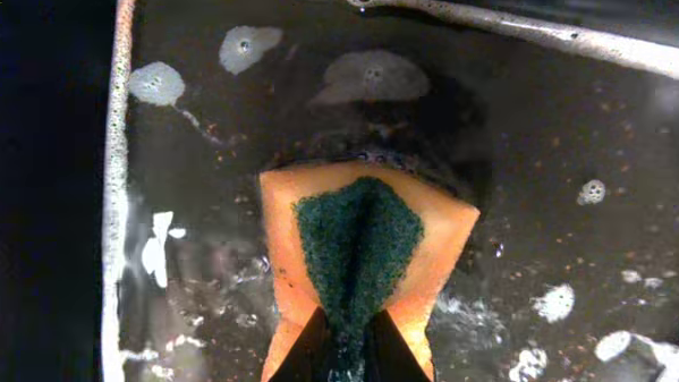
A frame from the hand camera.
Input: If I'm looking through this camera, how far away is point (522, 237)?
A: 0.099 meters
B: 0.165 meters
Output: A
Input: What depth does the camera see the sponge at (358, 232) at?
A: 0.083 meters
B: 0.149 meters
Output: A
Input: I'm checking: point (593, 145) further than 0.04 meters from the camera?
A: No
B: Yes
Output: B
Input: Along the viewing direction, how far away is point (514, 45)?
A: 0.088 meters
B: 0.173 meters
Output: A
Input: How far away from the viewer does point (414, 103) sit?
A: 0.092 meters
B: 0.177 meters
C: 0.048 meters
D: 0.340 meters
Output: A
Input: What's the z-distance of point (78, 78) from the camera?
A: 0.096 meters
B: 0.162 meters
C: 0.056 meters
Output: A
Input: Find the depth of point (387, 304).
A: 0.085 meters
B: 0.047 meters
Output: A
